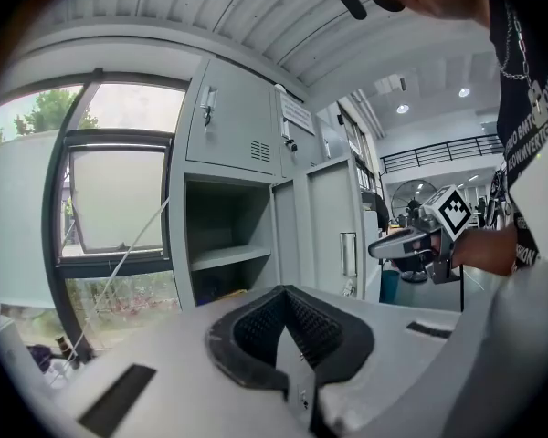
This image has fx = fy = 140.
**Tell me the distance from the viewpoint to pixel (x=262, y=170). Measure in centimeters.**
41.0 centimeters

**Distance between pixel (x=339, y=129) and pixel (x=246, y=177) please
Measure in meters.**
2.524 meters

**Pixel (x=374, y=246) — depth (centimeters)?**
20.7 centimeters

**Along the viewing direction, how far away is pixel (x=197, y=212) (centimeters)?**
65.7 centimeters

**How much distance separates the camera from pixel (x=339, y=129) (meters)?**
2.024 meters

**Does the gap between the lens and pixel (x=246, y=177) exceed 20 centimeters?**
yes

